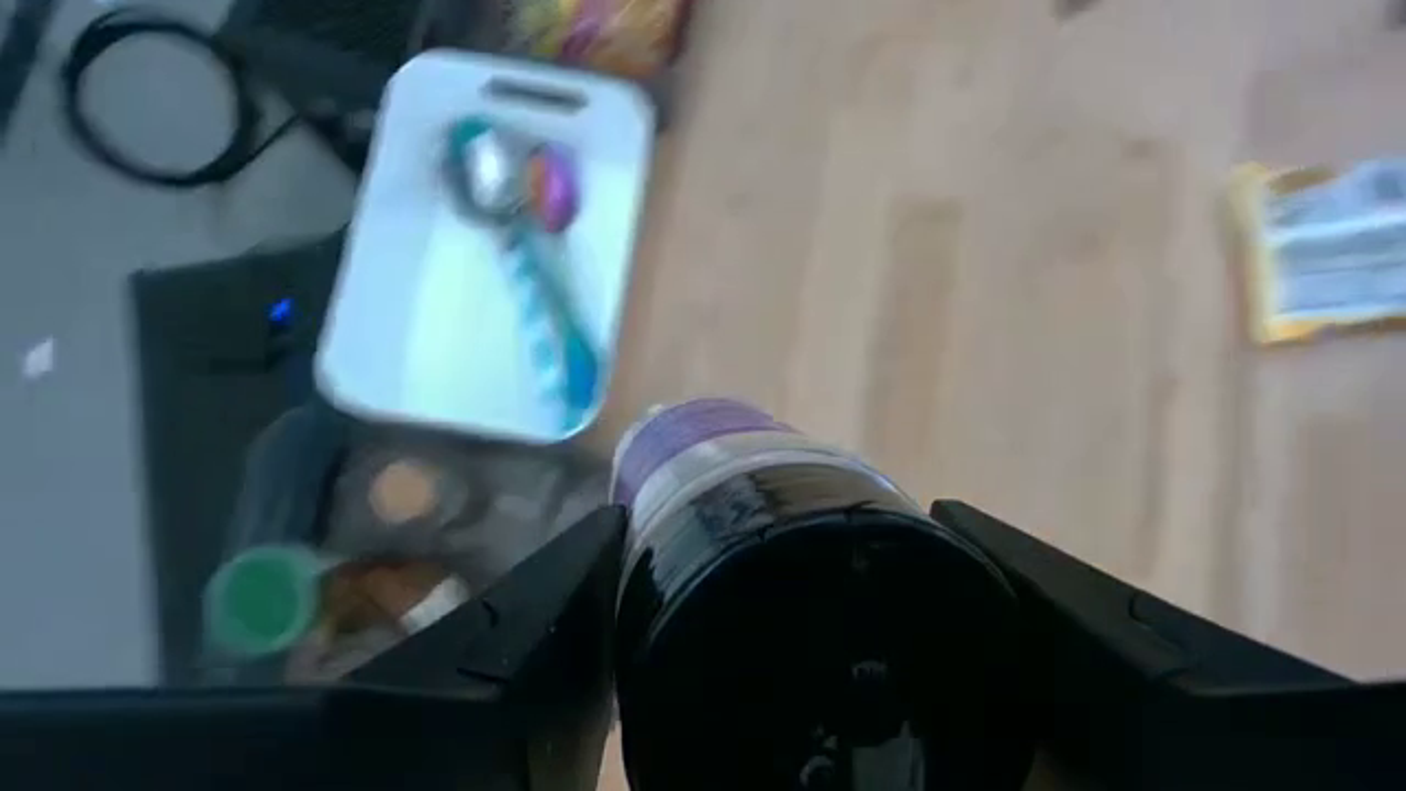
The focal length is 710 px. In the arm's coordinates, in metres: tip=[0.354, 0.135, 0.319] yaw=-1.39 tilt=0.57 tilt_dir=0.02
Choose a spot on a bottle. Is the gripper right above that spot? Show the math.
Bottle: pixel (759, 548)
Going straight down, the gripper lands at: (774, 527)
Error right in the image ≈ -0.010 m
Error up in the image ≈ -0.003 m
Image right, in the arm's axes = (cos(yaw), sin(yaw)) = (cos(-1.39), sin(-1.39)) = (0.180, -0.984)
Image up, in the arm's axes = (-sin(yaw), cos(yaw)) = (0.984, 0.180)
Move = error right · image right + error up · image up = -0.010 · (0.180, -0.984) + (-0.003) · (0.984, 0.180) = (-0.005, 0.009) m
Target = tip + move = (0.354, 0.135) + (-0.005, 0.009) = (0.349, 0.144) m
Distance to move = √((-0.005)² + 0.009²) = 0.010 m
Lined up (within 0.02 m)? 0.010 < 0.02, so yes
